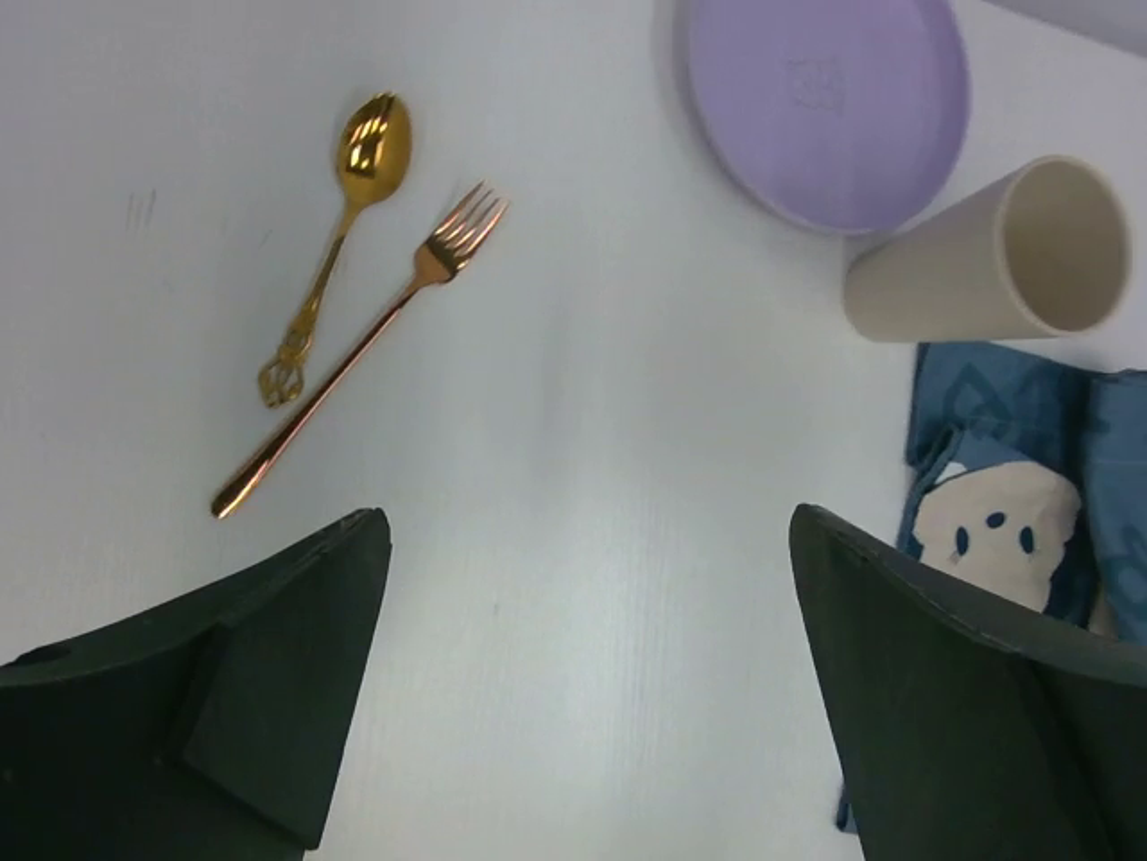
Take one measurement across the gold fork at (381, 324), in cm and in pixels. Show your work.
Real size ≈ 21.6 cm
Endpoints: (213, 514), (495, 197)
Size in the image = sqrt((495 - 213)^2 + (514 - 197)^2) = 424 px
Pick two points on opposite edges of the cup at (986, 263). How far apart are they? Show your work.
Real size ≈ 7.7 cm
Endpoints: (954, 204), (1027, 338)
Size in the image = sqrt((1027 - 954)^2 + (338 - 204)^2) = 153 px
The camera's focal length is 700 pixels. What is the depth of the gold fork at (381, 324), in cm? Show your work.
Depth = focal length * real size / size in the image = 700 * 21.6 / 424 = 35.7 cm
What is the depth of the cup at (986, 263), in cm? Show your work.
Depth = focal length * real size / size in the image = 700 * 7.7 / 153 = 35.2 cm
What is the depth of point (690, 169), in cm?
41.0
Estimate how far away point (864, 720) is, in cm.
11.0
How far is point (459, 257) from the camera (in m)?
0.370
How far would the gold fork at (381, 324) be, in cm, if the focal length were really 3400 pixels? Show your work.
Depth = focal length * real size / size in the image = 3400 * 21.6 / 424 = 173.2 cm
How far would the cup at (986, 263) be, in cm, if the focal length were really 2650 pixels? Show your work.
Depth = focal length * real size / size in the image = 2650 * 7.7 / 153 = 133.4 cm
